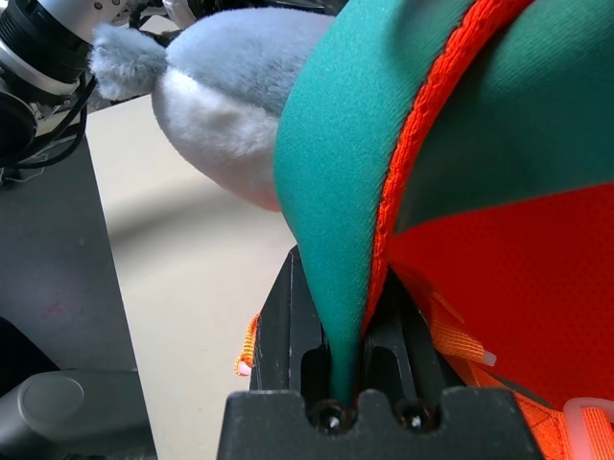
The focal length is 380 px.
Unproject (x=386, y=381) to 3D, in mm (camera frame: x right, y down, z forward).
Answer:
(17, 30, 75)

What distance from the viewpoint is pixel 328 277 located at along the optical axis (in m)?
0.083

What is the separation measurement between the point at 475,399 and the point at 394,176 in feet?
0.134

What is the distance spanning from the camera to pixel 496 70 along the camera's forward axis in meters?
0.071

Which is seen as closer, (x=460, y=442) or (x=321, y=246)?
(x=460, y=442)

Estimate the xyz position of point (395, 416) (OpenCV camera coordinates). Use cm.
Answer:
(1.5, 3.0, 6.0)

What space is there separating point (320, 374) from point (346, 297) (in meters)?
0.017

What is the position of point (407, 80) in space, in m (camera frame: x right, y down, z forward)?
(0.020, -0.028, 0.070)

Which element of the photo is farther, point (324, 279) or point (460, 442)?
point (324, 279)

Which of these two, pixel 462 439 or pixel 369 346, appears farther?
pixel 369 346

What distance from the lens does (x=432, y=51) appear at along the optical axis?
0.068 m

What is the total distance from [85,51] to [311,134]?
30.4 cm

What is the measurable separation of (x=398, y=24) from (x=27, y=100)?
0.350 meters

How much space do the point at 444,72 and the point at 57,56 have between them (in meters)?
0.331

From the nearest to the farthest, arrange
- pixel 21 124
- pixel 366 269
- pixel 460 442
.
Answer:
pixel 460 442
pixel 366 269
pixel 21 124

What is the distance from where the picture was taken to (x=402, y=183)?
0.239 ft

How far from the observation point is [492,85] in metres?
0.072

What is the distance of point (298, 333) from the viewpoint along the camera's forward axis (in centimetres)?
8.1

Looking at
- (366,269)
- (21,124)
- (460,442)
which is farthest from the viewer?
(21,124)

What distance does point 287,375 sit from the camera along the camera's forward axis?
0.072 metres

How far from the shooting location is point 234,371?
25.2 centimetres

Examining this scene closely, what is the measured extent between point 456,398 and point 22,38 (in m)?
0.363

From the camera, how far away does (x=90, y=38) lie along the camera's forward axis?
11.45 inches
